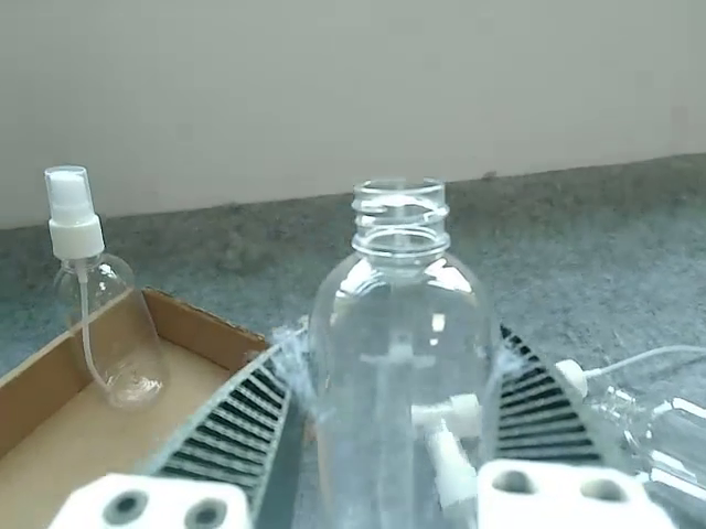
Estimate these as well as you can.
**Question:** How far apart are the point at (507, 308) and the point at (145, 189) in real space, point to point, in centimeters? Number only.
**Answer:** 33.7

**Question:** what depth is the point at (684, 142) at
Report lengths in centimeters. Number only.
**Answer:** 52.6

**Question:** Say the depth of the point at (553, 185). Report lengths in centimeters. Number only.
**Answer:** 49.3

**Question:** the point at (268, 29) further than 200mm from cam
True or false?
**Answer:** true

